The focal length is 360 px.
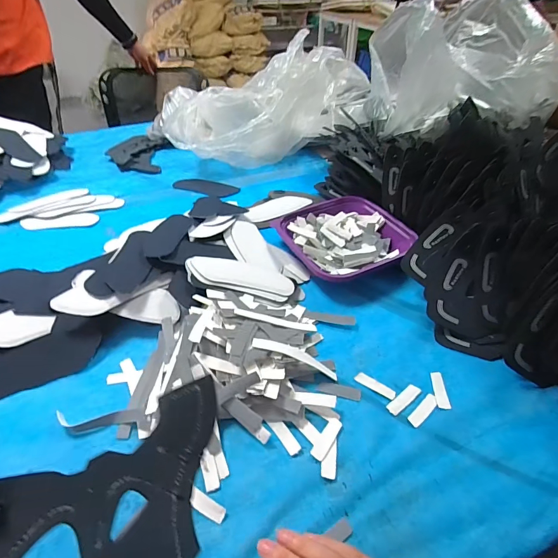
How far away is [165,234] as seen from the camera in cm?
54.7

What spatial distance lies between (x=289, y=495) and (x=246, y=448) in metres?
0.059

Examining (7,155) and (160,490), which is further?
(7,155)

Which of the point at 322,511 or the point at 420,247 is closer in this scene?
the point at 322,511

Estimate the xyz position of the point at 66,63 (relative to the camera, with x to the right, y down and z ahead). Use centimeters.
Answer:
(-132.1, -134.1, 221.7)

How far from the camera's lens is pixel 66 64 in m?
2.227

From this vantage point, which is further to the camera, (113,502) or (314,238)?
(314,238)

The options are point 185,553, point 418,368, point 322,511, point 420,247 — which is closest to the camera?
point 185,553

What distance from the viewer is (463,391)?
0.392 metres

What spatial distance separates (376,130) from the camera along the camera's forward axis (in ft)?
2.625

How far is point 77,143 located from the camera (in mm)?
833

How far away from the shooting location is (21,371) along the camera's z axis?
41.3cm

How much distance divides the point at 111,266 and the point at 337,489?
389mm

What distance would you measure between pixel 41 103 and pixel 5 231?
2.128ft

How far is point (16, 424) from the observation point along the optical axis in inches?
14.70

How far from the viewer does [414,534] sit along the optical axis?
299mm

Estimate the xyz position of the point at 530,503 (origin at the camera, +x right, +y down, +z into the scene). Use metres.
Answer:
(0.219, 0.195, 0.310)

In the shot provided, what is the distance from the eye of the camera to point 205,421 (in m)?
0.228

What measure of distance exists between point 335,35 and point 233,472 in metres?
2.833

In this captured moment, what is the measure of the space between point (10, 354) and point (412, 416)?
464mm

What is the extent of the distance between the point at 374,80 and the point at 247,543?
0.942m

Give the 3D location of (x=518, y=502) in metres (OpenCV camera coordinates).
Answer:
(0.209, 0.195, 0.311)

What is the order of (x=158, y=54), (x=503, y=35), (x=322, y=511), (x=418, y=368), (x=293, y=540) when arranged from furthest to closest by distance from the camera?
(x=158, y=54) > (x=503, y=35) > (x=418, y=368) > (x=322, y=511) > (x=293, y=540)
